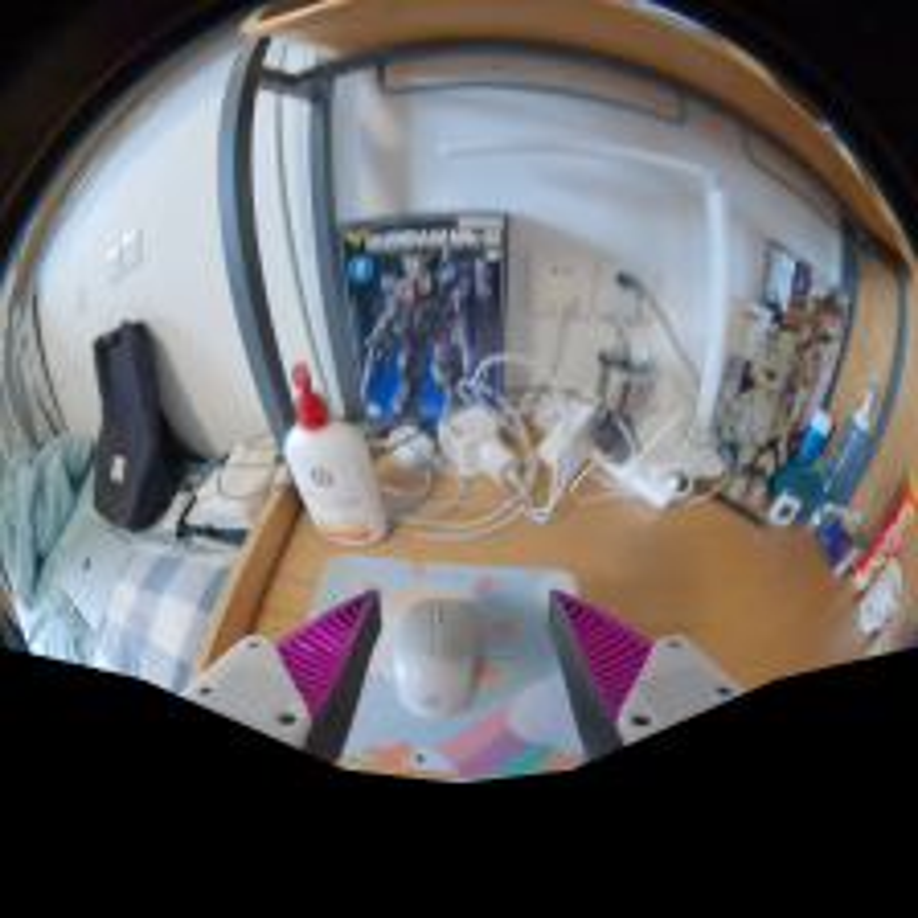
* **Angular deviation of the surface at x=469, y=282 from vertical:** 1 deg
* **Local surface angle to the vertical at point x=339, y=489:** 1 deg
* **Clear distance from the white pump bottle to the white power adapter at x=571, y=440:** 17.5 cm
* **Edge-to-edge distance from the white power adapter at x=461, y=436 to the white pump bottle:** 11.8 cm
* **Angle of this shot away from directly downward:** 48 deg
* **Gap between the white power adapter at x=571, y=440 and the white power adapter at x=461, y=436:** 5.7 cm
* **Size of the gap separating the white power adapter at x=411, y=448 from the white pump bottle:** 10.8 cm
